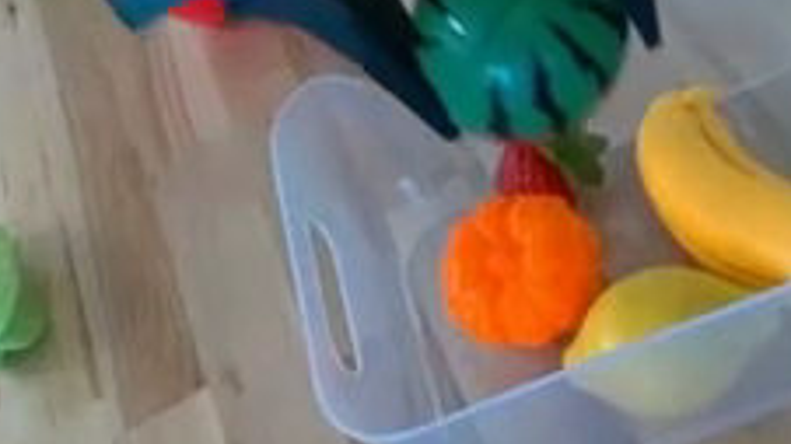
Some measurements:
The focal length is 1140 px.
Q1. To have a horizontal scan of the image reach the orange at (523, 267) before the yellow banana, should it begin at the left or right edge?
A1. left

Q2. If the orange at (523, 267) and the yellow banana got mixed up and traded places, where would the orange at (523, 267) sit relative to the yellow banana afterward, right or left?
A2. right

